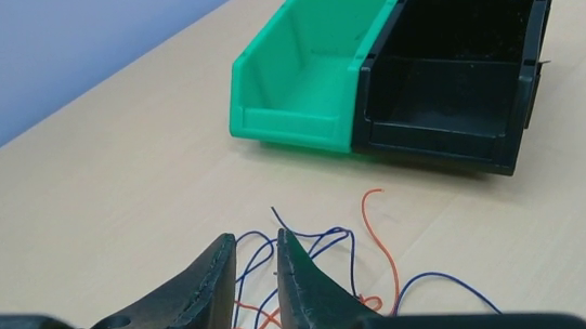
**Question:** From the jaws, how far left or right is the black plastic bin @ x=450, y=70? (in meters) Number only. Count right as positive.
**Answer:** +0.185

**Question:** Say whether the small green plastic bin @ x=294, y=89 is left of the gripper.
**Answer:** Nope.

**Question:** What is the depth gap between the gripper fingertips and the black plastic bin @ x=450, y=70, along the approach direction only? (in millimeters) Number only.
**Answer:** 279

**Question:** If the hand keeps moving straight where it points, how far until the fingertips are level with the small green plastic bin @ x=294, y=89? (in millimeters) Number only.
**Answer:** 303

